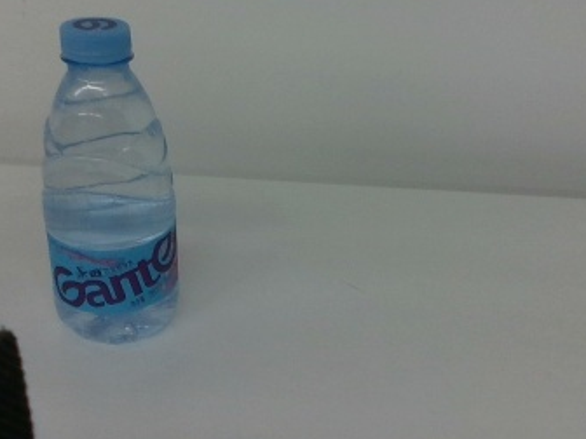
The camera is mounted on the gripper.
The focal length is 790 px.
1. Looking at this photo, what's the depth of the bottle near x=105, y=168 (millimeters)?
388mm.
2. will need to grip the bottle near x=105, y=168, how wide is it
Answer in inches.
2.5in.
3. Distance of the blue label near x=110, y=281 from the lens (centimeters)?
40.8cm.
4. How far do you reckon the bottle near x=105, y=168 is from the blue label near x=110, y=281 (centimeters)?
6.1cm.
